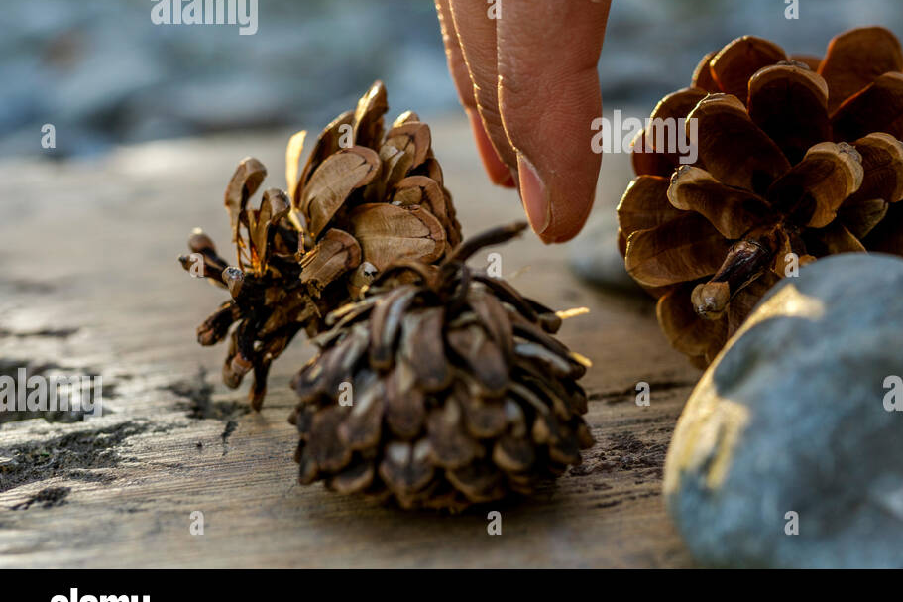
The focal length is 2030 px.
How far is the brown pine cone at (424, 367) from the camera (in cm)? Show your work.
Opposite edges: (300, 369), (587, 369)
True span ≈ 3.3 cm
Span in the image = 587 − 300 = 287 px
Distance = focal length × true span ÷ span in the image = 2030 × 3.3 ÷ 287 = 23.3 cm
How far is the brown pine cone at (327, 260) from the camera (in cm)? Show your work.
Opposite edges: (197, 328), (430, 136)
True span ≈ 3.9 cm
Span in the image = √((430 − 197)² + (328 − 136)²) = 302 px
Distance = focal length × true span ÷ span in the image = 2030 × 3.9 ÷ 302 = 26.2 cm
